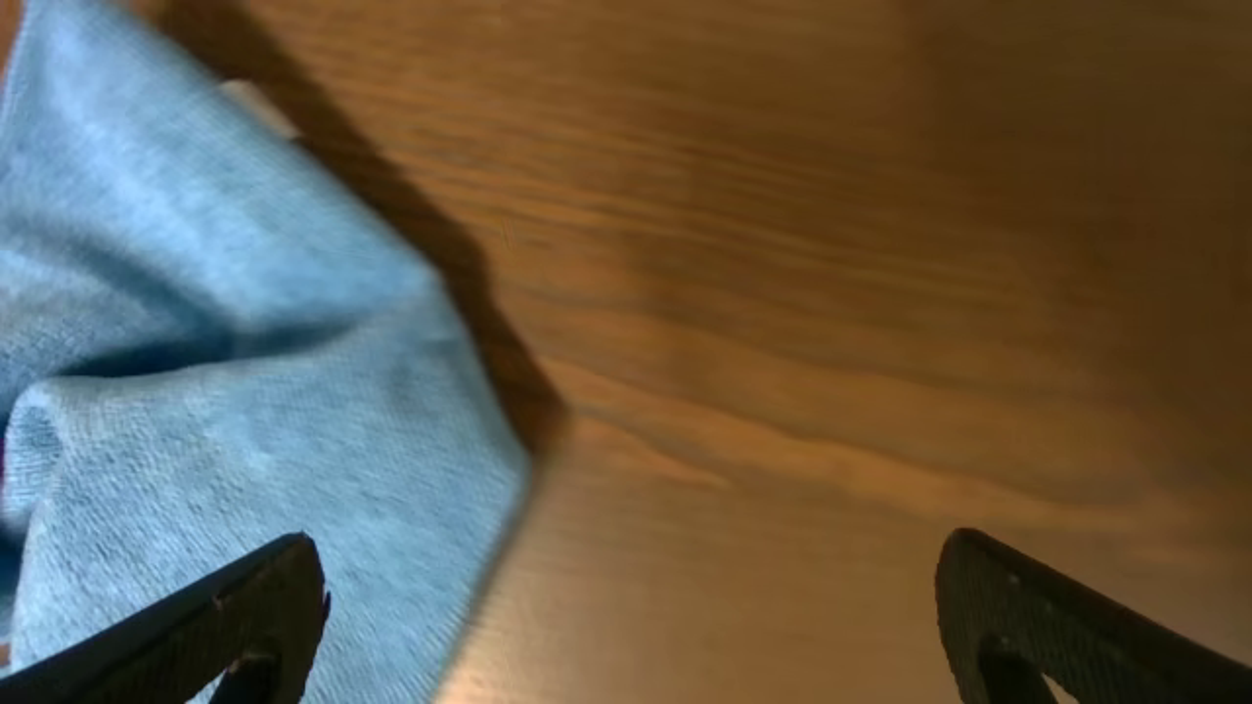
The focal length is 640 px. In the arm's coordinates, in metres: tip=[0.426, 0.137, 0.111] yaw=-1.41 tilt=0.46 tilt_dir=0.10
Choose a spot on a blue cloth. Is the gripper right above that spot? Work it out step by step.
Blue cloth: pixel (249, 401)
Spot straight below the gripper: (612, 462)
Error right in the image: about -0.114 m
Error up in the image: about 0.021 m
Image right, in the arm's axes = (cos(yaw), sin(yaw)) = (cos(-1.41), sin(-1.41)) = (0.160, -0.987)
Image up, in the arm's axes = (-sin(yaw), cos(yaw)) = (0.987, 0.160)
Move = error right * image right + error up * image up = -0.114 * (0.160, -0.987) + 0.021 * (0.987, 0.160) = (0.002, 0.116) m
New position = tip + move = (0.426, 0.137) + (0.002, 0.116) = (0.428, 0.253) m
Distance to move = sqrt(0.002^2 + 0.116^2) = 0.116 m
Lined up (within 0.02 m)? 0.116 >= 0.02, so no
